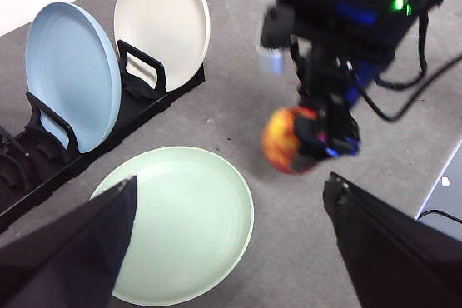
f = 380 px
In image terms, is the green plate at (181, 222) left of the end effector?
yes

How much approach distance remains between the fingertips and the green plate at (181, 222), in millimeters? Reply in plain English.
To be level with the green plate at (181, 222), the gripper must still advance 274 millimeters.

